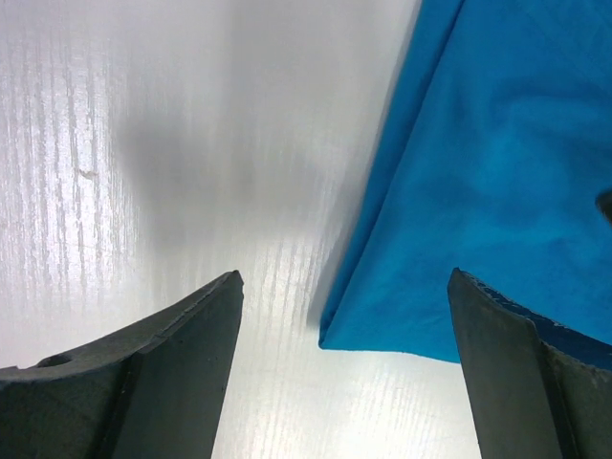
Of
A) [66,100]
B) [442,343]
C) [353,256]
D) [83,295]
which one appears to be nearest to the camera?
[66,100]

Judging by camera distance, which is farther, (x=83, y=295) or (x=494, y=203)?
(x=494, y=203)

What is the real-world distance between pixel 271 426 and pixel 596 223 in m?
0.207

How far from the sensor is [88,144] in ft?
0.492

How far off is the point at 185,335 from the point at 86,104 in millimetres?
93

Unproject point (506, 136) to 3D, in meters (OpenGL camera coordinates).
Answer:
(0.094, 0.044, -0.186)

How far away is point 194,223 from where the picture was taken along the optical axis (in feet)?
0.553

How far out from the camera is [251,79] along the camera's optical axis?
6.18 inches

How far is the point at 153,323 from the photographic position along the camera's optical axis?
10.0 centimetres

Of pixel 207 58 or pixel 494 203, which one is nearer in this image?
pixel 207 58

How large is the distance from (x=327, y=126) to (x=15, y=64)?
0.340 ft

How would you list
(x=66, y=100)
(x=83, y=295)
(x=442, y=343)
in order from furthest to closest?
(x=442, y=343), (x=83, y=295), (x=66, y=100)

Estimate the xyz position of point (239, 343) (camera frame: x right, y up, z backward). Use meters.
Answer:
(-0.029, -0.052, -0.191)

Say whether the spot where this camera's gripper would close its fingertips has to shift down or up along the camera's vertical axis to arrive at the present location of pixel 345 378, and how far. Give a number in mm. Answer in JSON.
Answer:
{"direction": "down", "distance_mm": 59}

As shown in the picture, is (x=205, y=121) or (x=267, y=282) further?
(x=267, y=282)

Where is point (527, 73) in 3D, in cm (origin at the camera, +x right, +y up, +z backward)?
(10.2, 7.2, -18.1)

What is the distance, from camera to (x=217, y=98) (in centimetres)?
15.6

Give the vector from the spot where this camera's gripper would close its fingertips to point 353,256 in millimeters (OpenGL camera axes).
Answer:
(7, 7, -41)

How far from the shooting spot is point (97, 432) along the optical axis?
67mm

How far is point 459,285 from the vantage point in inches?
5.21

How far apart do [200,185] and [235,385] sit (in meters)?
0.097

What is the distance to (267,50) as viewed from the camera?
15.5 cm

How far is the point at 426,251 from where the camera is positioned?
0.641ft

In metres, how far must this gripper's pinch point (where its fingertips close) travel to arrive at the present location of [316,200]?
0.045

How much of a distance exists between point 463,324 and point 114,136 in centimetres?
13.5

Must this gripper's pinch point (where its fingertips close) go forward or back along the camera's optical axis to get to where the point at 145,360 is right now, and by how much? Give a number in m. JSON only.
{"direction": "back", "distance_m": 0.068}

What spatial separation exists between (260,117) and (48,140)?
0.071 meters
